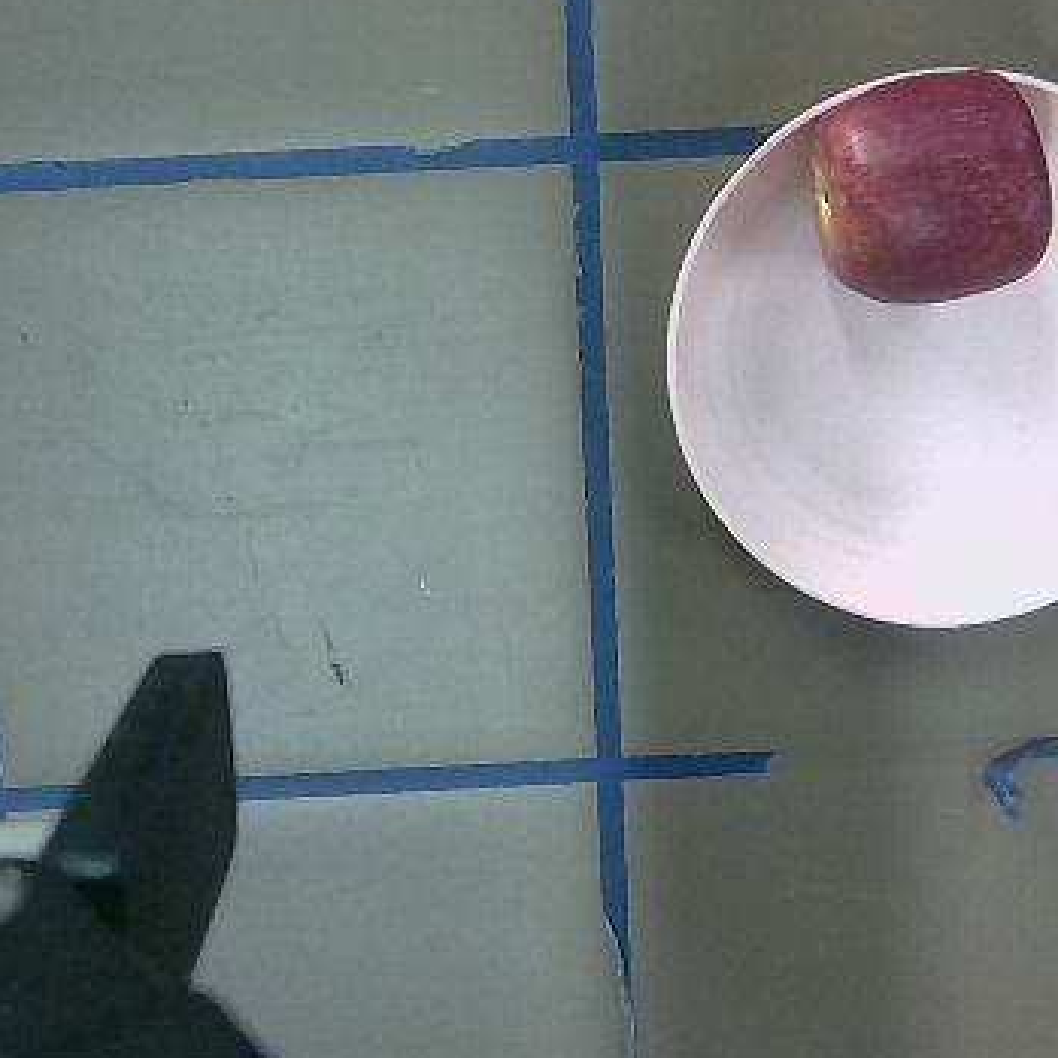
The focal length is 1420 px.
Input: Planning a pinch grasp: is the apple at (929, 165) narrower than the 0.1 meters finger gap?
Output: Yes.
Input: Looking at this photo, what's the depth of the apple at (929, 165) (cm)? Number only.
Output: 43.7
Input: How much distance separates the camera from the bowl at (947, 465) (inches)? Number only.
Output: 20.7
